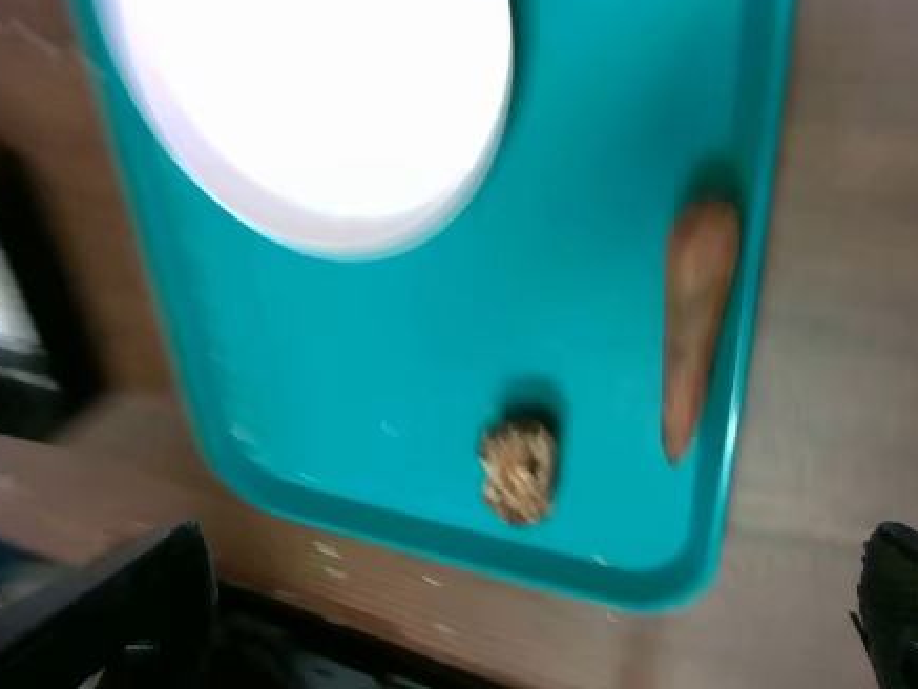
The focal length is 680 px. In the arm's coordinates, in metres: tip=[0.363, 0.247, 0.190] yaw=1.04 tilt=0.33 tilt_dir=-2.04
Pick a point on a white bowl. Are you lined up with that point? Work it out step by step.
White bowl: pixel (314, 45)
Going straight down, the gripper lands at: (695, 203)
Gap right in the image ≈ -0.164 m
Gap up in the image ≈ 0.048 m
Image right, in the arm's axes = (cos(yaw), sin(yaw)) = (cos(1.04), sin(1.04)) = (0.506, 0.862)
Image up, in the arm's axes = (-sin(yaw), cos(yaw)) = (-0.862, 0.506)
Move = gap right × image right + gap up × image up = -0.164 × (0.506, 0.862) + 0.048 × (-0.862, 0.506) = (-0.124, -0.117) m
Target = tip + move = (0.363, 0.247) + (-0.124, -0.117) = (0.239, 0.130) m
Length of the move = √((-0.124)² + (-0.117)²) = 0.170 m
Lined up (within 0.02 m)? 0.170 ≥ 0.02, so no
